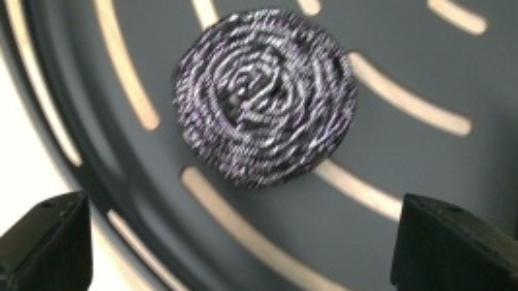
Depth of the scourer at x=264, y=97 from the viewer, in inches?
5.3 inches.
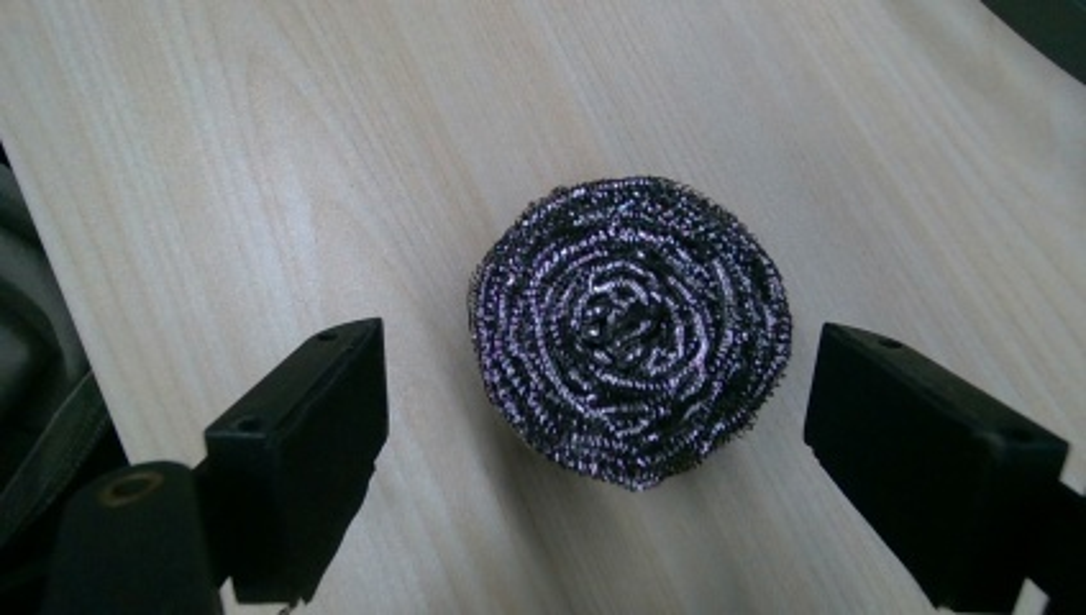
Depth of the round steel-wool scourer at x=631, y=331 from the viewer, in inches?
3.8 inches.
